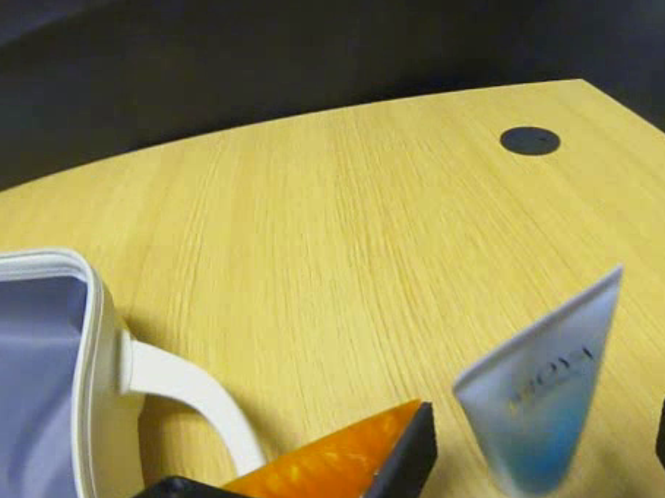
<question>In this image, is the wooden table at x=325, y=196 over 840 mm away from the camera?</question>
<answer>nope</answer>
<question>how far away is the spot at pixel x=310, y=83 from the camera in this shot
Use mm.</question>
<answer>434 mm</answer>
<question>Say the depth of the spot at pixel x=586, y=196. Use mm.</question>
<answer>294 mm</answer>
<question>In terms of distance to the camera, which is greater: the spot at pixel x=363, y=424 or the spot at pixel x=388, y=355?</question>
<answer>the spot at pixel x=388, y=355</answer>
